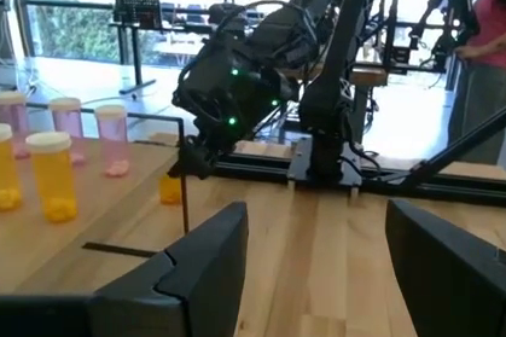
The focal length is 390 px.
(1) If the camera were rotated 180 degrees about its viewing axis, would the cap @ [50, 141] appear to the left of the gripper?
Options: yes | no
Solution: no
(2) After exchanging the two side halves of this picture, would the left half contain the cap @ [50, 141]?
Options: yes | no
Solution: no
